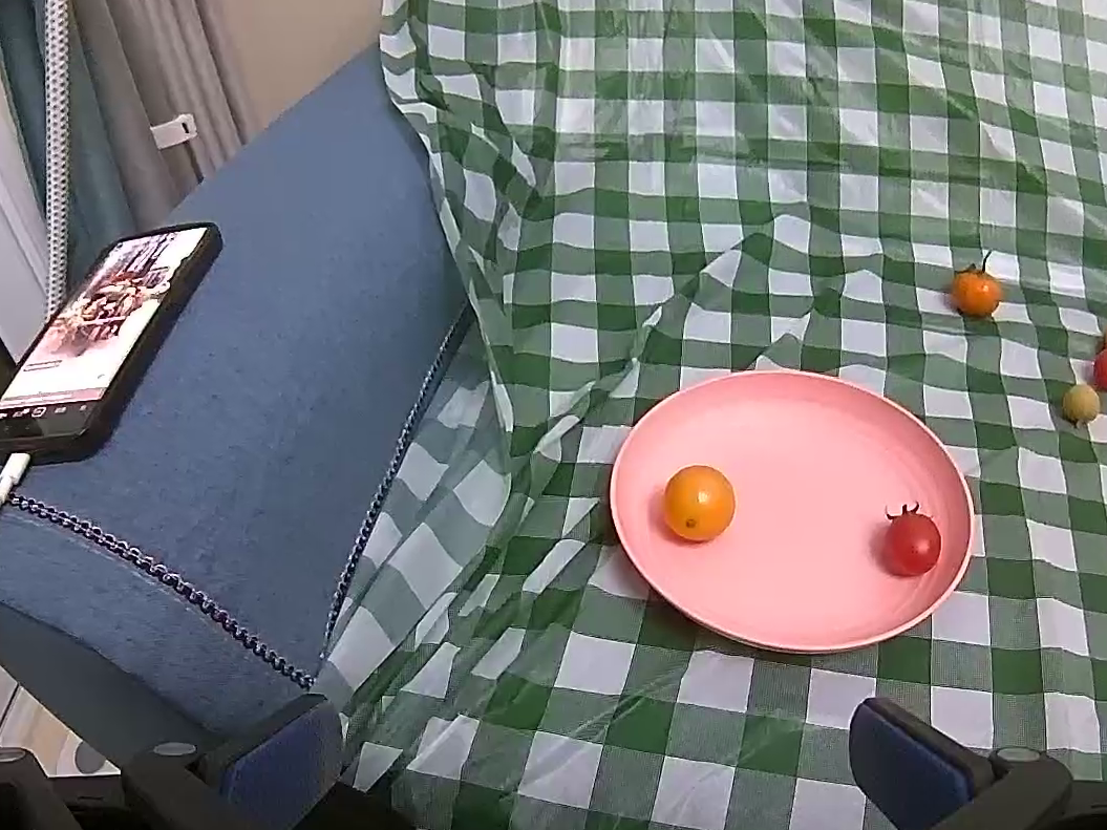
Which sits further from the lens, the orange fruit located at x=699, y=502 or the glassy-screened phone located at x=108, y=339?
The orange fruit.
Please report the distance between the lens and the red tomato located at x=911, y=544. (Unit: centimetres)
38.1cm.
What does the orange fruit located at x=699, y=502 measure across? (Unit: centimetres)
3.9cm.
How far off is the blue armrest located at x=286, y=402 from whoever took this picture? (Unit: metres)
0.329m.
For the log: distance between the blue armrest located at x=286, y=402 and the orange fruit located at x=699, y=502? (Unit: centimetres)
20.7cm.
